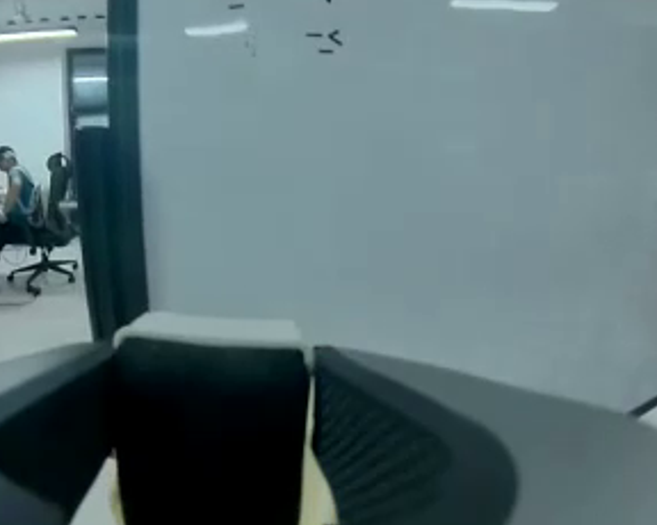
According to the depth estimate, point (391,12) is 18.0 centimeters from the camera.
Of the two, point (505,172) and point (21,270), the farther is point (21,270).
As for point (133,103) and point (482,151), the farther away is point (482,151).
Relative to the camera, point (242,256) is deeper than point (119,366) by 12.1 centimeters.
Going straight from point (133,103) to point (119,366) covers 15.6 centimeters.
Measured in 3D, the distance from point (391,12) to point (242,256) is 17.7 centimeters.
